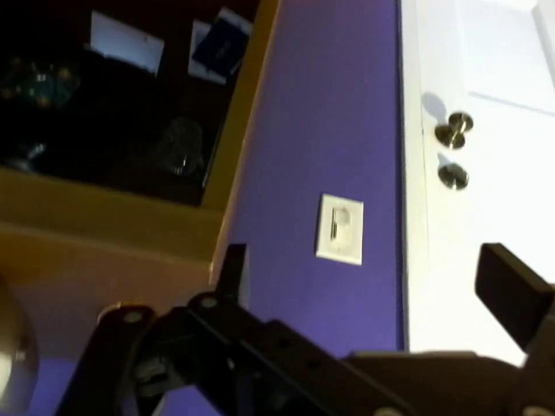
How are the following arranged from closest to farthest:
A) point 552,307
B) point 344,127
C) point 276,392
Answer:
1. point 276,392
2. point 552,307
3. point 344,127

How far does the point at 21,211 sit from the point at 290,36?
2.724 feet

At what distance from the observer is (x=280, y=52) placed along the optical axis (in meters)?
0.898

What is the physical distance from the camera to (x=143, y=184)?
630 millimetres

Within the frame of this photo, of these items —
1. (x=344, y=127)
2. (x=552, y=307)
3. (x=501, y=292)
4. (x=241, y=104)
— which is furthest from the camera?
(x=344, y=127)

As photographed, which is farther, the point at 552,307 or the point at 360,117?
the point at 360,117

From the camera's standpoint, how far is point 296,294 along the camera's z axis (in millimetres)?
654

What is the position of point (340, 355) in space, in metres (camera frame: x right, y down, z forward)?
(0.094, 0.219, 0.625)

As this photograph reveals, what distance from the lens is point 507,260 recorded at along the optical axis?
0.139 metres

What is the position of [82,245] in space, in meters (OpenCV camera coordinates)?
(-0.096, 0.018, 0.210)

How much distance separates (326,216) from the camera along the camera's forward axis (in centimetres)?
73.0

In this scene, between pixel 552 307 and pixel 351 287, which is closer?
pixel 552 307

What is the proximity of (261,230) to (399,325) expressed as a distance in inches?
10.50

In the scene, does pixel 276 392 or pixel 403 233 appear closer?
pixel 276 392

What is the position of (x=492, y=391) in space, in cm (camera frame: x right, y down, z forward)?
(4.3, 3.7, 8.4)

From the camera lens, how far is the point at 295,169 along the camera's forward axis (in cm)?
76.1

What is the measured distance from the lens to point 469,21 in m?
1.138

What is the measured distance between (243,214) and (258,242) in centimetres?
5.5

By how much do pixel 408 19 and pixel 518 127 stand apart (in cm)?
36.9

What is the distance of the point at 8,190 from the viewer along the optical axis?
21.3 cm

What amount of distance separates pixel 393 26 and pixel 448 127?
11.97 inches

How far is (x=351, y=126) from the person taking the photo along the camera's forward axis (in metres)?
0.839

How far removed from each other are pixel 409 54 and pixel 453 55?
0.505 ft
